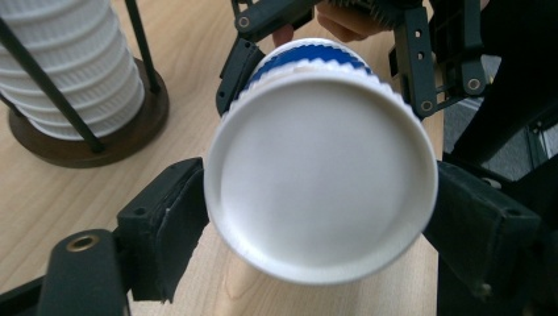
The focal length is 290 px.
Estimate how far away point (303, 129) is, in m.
0.06
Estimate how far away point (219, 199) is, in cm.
7.0
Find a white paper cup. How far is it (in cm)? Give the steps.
Location: (320, 181)
Edge pixels: (238, 254), (394, 93)
Apparent size = sqrt((394 - 238)^2 + (254 - 93)^2) = 224 px
Physical size: about 5.3 cm
Distance = focal length * physical size / apparent size = 290 * 5.3 / 224 = 6.9 cm
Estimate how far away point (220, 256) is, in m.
0.18
